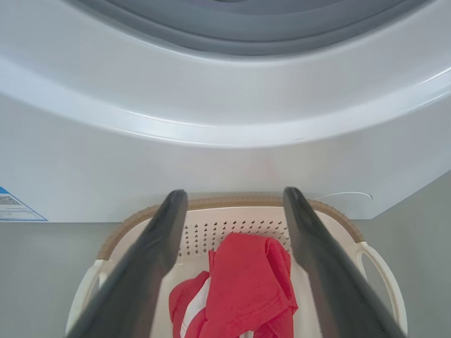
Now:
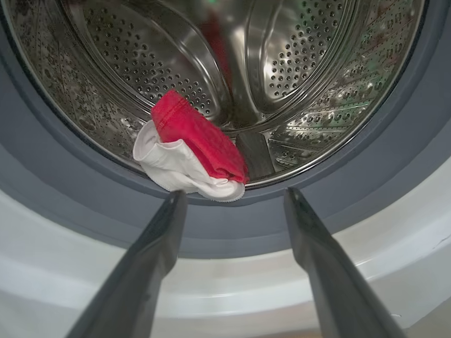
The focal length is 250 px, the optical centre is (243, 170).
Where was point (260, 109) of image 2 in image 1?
out of view
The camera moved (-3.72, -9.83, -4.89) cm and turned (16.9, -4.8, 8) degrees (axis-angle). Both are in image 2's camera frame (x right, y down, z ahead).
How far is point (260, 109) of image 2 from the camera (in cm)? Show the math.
Same point in image 1: out of view, so can't triangulate
Depth ≈ 47.3 cm
